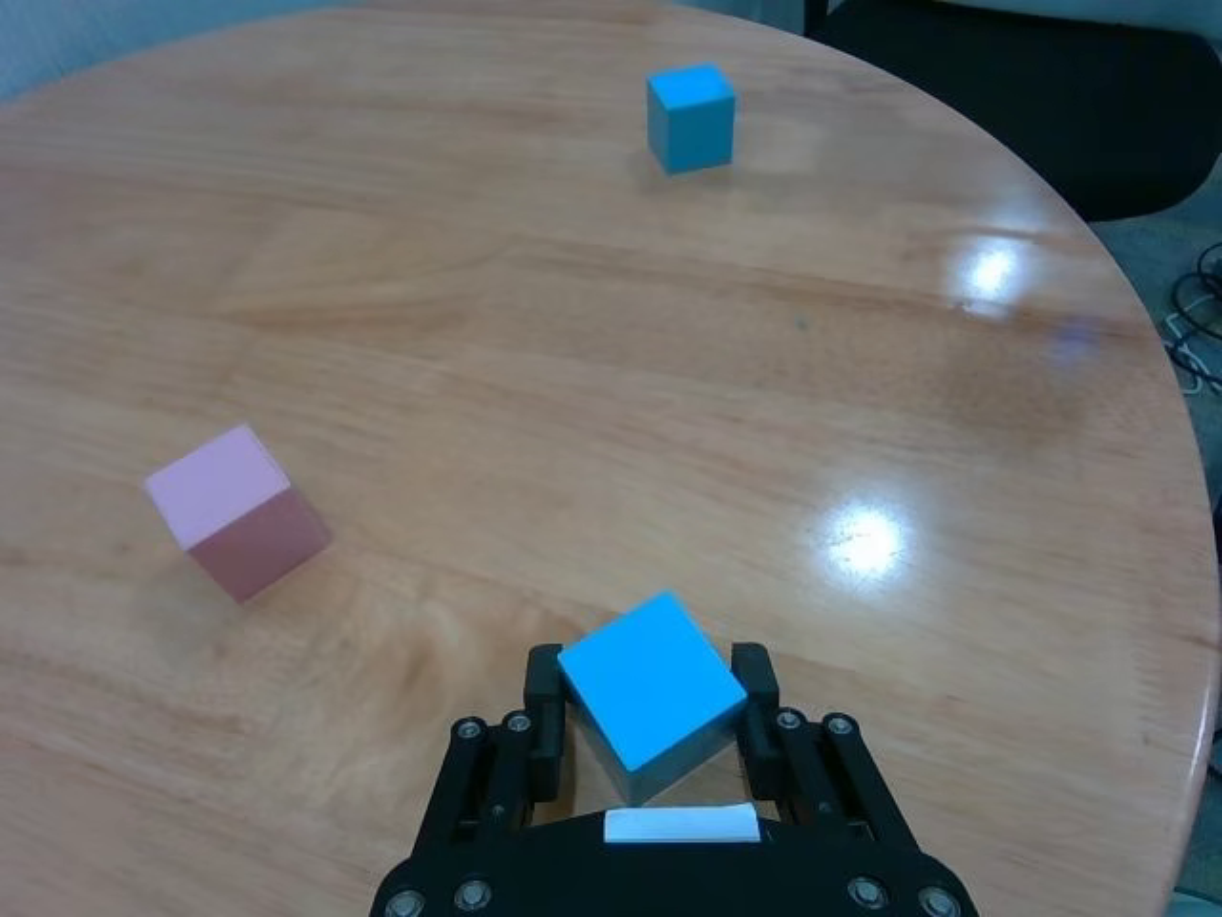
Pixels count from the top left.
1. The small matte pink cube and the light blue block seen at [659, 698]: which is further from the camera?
It would be the small matte pink cube.
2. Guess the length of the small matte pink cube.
4.2 centimetres end to end.
